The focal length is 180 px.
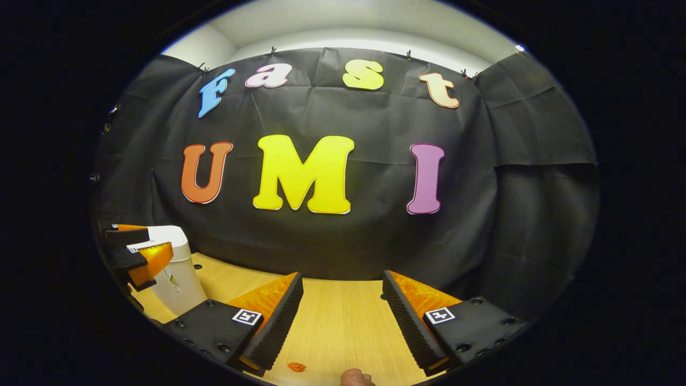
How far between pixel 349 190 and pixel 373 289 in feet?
1.53

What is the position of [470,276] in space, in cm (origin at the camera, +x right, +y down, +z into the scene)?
(69.3, 48.4, 67.9)

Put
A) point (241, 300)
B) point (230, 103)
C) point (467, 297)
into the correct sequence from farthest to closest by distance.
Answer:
point (467, 297)
point (230, 103)
point (241, 300)

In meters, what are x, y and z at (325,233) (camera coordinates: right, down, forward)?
(-0.072, 0.136, 0.606)

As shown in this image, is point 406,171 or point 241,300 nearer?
point 241,300

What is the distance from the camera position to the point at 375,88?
0.59 metres

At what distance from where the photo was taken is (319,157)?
0.57m

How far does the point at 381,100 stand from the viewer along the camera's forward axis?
0.59m

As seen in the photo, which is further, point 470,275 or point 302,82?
point 470,275

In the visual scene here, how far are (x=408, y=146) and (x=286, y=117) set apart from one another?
1.582 ft

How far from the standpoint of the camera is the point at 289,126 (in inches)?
22.65

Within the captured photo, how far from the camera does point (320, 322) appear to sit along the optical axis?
1.305 ft

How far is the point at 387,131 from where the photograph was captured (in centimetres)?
58.9

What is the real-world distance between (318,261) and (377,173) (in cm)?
44.4

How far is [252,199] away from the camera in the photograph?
0.59 m

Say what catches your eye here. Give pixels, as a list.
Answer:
- small orange scrap (296,367)
- bin (176,273)

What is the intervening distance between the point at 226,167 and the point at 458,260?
3.759 feet

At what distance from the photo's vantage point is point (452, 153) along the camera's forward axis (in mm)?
594
